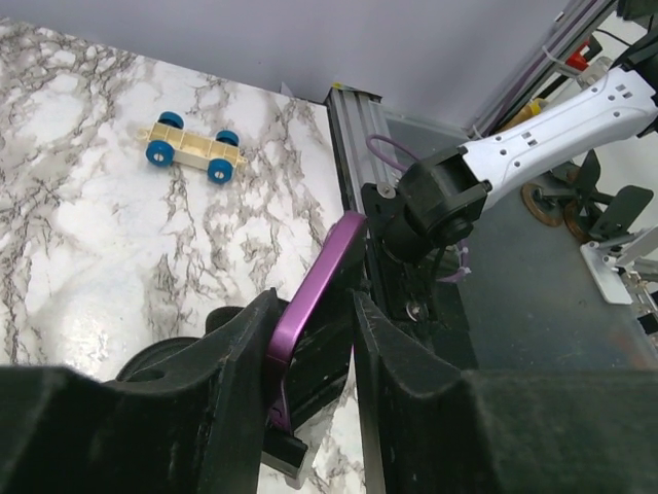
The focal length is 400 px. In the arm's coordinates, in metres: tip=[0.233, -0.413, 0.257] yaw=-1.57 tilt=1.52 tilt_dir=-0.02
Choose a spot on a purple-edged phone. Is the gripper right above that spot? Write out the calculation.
Purple-edged phone: pixel (348, 232)
Going straight down, the gripper lands at: (314, 302)
Offset right in the picture ≈ 0.006 m
Offset up in the picture ≈ 0.023 m
Picture right, in the arm's axes = (cos(yaw), sin(yaw)) = (cos(-1.57), sin(-1.57)) = (0.001, -1.000)
Picture up, in the arm's axes = (-sin(yaw), cos(yaw)) = (1.000, 0.001)
Move = offset right · picture right + offset up · picture up = 0.006 · (0.001, -1.000) + 0.023 · (1.000, 0.001) = (0.023, -0.006) m
Target = tip + move = (0.233, -0.413) + (0.023, -0.006) = (0.256, -0.419) m
Length of the move = √(0.023² + (-0.006)²) = 0.024 m
Lined up (within 0.02 m)? 0.024 ≥ 0.02, so no
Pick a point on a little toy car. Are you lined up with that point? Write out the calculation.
Little toy car: pixel (216, 156)
Going straight down, the gripper lands at: (314, 302)
Offset right in the picture ≈ -0.052 m
Offset up in the picture ≈ 0.279 m
Picture right, in the arm's axes = (cos(yaw), sin(yaw)) = (cos(-1.57), sin(-1.57)) = (0.001, -1.000)
Picture up, in the arm's axes = (-sin(yaw), cos(yaw)) = (1.000, 0.001)
Move = offset right · picture right + offset up · picture up = -0.052 · (0.001, -1.000) + 0.279 · (1.000, 0.001) = (0.279, 0.052) m
Target = tip + move = (0.233, -0.413) + (0.279, 0.052) = (0.512, -0.361) m
Length of the move = √(0.279² + 0.052²) = 0.284 m
Lined up (within 0.02 m)? 0.284 ≥ 0.02, so no
